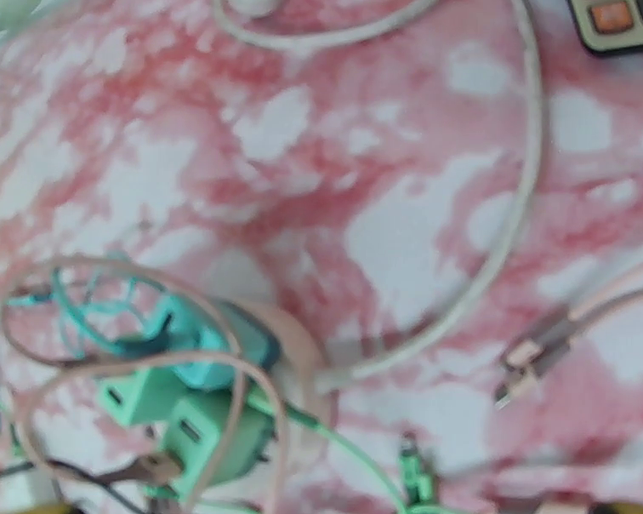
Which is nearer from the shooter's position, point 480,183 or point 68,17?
point 480,183

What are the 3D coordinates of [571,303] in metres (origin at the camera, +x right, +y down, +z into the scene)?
(0.102, 0.018, 0.216)

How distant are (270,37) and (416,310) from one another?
16.3cm

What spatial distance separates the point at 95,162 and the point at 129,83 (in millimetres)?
62

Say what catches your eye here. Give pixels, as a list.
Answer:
- thicker white cord (536, 119)

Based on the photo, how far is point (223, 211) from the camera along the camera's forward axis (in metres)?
0.316

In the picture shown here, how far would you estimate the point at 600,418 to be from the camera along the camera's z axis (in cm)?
20.3

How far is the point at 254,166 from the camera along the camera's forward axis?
0.308m

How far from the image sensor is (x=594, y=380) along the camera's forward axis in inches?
8.14

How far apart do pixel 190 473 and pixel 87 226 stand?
0.235m

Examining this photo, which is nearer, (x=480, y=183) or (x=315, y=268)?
(x=480, y=183)

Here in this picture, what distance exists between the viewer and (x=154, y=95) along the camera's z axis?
1.189 ft

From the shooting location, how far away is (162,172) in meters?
0.348

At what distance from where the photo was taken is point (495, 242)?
0.236 metres

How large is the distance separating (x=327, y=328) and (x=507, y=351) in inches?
3.46

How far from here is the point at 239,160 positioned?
31.5cm

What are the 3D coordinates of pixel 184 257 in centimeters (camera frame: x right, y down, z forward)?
(-8.1, 0.0, 32.9)

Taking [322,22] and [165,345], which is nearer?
[165,345]
